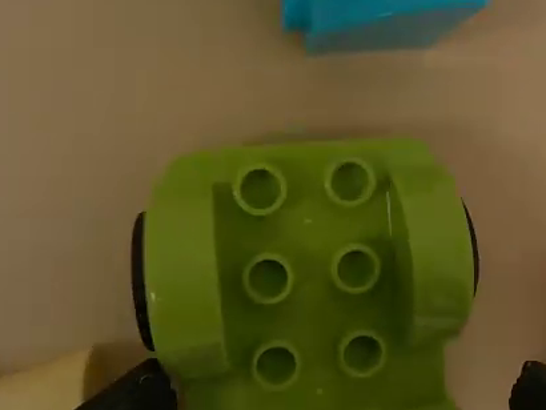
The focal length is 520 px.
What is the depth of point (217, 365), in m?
0.082
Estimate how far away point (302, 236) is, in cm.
8.9
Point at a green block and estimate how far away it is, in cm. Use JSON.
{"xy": [308, 266], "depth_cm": 8.9}
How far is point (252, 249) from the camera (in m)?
0.087
